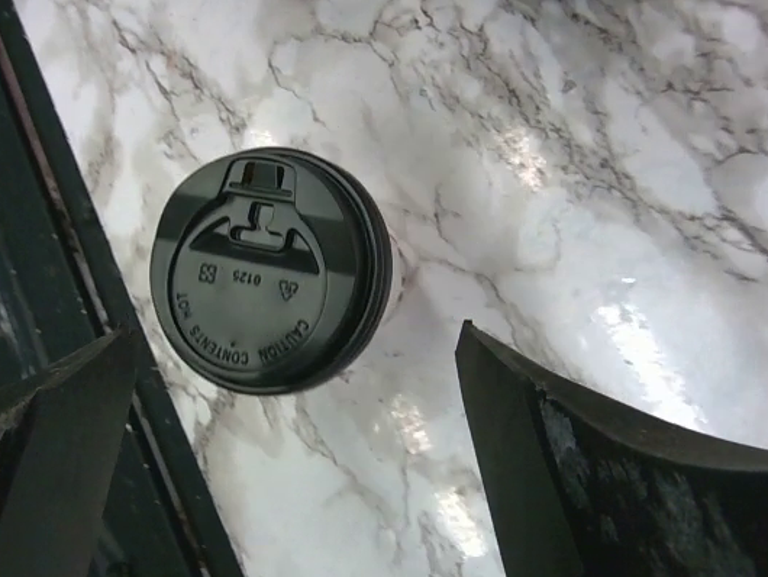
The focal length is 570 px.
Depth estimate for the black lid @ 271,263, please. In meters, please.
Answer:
approx. 0.192 m
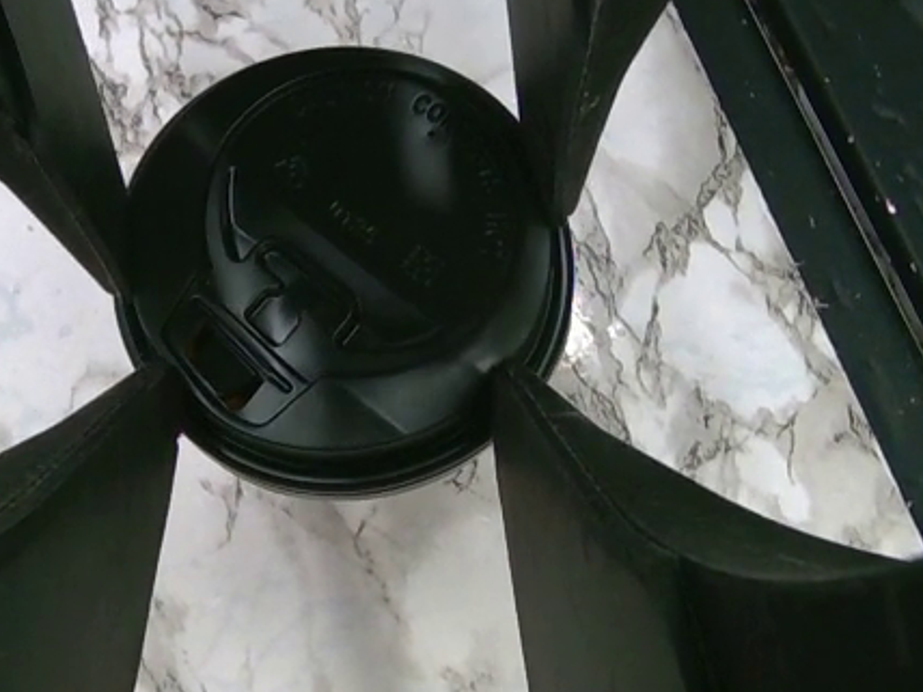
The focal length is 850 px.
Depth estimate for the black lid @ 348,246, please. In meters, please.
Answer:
approx. 0.154 m
